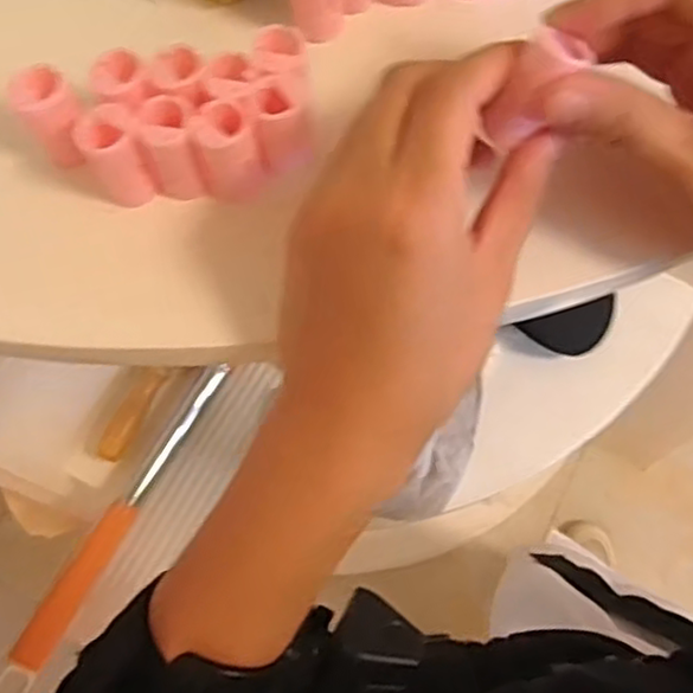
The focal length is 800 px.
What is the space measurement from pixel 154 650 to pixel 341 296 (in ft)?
0.412

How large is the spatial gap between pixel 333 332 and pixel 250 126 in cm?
7.6

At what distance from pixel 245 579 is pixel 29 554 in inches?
51.32

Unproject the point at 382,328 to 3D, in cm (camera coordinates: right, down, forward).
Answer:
(1.1, -0.5, 22.2)

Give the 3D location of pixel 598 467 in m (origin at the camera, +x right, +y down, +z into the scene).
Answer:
(0.437, 0.206, 1.363)

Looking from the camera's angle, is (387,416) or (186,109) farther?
(186,109)

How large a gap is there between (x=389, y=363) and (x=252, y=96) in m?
0.100

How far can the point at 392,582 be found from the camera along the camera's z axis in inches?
49.70

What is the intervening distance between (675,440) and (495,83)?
4.012 ft

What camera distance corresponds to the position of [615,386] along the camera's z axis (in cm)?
78.5

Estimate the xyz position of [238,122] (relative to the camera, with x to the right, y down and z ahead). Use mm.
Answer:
(-33, -72, 255)

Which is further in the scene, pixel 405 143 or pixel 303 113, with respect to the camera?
pixel 303 113

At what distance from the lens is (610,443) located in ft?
4.445

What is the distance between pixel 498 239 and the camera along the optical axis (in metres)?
0.236

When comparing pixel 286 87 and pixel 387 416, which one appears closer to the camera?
pixel 387 416

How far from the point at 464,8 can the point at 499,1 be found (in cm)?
1.4

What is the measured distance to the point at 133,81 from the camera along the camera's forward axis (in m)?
0.262

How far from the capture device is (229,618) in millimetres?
245

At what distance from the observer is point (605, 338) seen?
0.783 metres

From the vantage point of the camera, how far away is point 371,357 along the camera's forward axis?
0.741 ft

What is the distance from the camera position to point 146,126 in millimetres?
256
